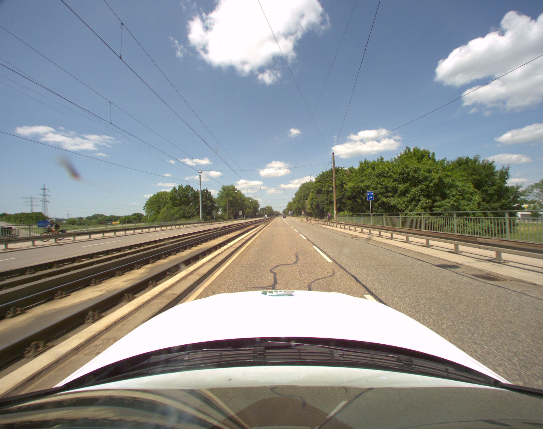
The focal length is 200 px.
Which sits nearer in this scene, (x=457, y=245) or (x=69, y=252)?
(x=457, y=245)

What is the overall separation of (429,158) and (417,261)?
73.9 ft

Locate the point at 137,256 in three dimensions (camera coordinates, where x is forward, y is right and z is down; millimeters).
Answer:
(7201, -4900, 1518)

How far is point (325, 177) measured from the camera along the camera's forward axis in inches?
1849

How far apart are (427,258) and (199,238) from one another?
1160 centimetres

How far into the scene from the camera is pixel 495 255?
6364 millimetres

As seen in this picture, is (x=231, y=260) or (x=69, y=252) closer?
(x=231, y=260)

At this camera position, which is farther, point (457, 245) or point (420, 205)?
point (420, 205)

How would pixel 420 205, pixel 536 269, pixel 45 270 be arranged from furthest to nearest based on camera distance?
pixel 420 205
pixel 45 270
pixel 536 269

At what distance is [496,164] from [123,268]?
49912 mm

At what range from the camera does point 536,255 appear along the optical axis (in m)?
4.58

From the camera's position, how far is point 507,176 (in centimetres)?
3309

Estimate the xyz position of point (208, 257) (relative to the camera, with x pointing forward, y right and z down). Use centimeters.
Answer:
(679, -223, 146)

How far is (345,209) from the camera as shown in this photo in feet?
114

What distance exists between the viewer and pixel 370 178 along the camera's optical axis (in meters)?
24.8

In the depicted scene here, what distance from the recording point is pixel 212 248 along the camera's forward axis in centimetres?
880

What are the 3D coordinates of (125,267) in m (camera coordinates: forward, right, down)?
(5.84, -4.29, 1.53)

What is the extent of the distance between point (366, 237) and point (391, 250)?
13.3 feet

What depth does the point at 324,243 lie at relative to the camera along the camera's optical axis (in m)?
10.2

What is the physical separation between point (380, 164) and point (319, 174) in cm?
2672

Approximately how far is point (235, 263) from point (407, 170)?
66.1 feet

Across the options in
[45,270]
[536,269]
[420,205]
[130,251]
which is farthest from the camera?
[420,205]

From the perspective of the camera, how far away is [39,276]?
16.4 ft
